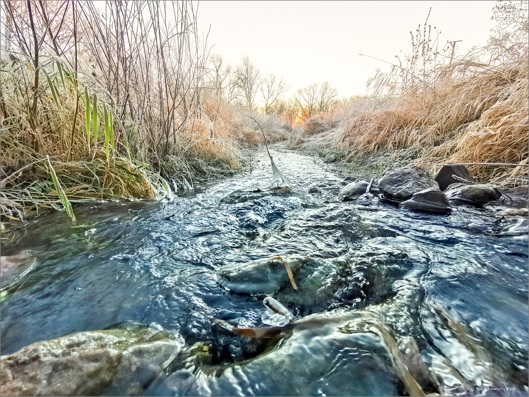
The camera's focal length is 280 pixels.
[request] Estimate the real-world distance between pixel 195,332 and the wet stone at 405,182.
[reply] 120.0 cm
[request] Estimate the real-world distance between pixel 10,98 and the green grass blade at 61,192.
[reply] 41.8 cm
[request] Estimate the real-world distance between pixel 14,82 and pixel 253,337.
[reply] 117.5 cm
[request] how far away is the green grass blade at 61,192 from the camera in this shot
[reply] 90.3 cm
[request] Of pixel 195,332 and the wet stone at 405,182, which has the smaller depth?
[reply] pixel 195,332
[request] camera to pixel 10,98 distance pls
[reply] 98.4 cm
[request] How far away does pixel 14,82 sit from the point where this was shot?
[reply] 97.2 cm
